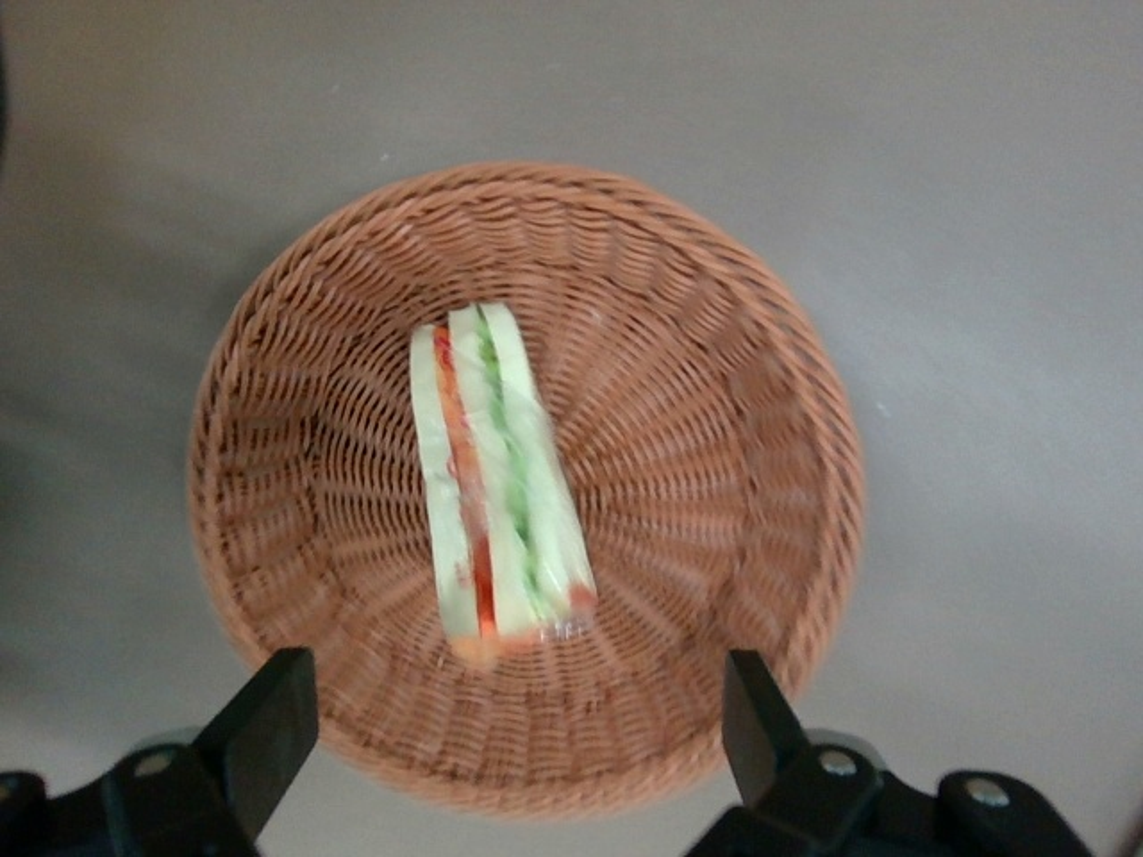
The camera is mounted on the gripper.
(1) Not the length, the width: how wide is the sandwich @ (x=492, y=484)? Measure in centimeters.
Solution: 5.2 cm
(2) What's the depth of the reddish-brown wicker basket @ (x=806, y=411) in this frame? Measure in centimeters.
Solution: 27.7 cm
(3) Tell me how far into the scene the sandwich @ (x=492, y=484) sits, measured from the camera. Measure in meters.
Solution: 0.256 m
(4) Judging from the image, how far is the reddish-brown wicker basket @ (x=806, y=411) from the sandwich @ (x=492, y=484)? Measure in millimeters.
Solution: 128 mm
